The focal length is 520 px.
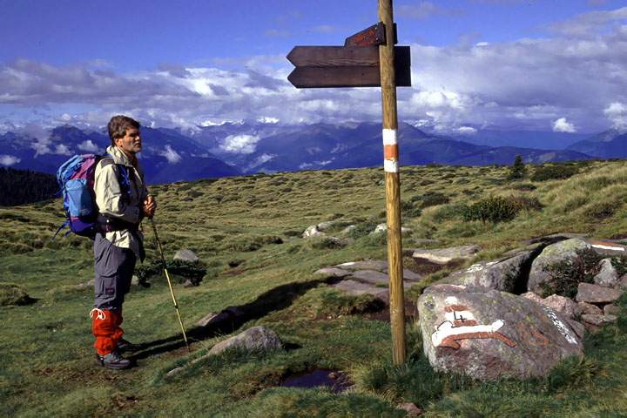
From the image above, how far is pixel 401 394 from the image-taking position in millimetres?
5531

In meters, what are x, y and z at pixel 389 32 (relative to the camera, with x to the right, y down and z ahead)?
(0.84, -1.94, 5.71)

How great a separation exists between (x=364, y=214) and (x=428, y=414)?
37396 mm

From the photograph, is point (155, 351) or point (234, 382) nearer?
point (234, 382)

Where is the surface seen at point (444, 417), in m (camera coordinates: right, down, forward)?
(1.18, 1.88, 4.68)

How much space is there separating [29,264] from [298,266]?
14.5 metres

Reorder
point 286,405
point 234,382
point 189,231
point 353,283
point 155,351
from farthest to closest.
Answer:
point 189,231 > point 353,283 > point 155,351 > point 234,382 > point 286,405

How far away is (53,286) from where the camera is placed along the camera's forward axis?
19531mm

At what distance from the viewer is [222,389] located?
20.1 feet

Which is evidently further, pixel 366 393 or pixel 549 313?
pixel 549 313

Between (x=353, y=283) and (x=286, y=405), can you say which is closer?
(x=286, y=405)

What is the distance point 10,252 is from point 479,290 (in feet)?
82.0

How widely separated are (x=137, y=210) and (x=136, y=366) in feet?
7.77

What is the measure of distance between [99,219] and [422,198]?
99.3 feet

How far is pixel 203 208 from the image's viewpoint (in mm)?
65062

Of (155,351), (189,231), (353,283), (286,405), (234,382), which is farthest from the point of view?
(189,231)

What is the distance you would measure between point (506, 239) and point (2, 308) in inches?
558

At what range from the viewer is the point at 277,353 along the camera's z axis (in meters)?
7.14

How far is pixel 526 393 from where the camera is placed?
5227 millimetres

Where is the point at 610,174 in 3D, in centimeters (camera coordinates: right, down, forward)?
(1210, -140, 2114)

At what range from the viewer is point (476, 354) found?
18.9 ft

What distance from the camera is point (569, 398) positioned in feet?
16.3

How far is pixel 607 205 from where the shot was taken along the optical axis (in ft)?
54.3
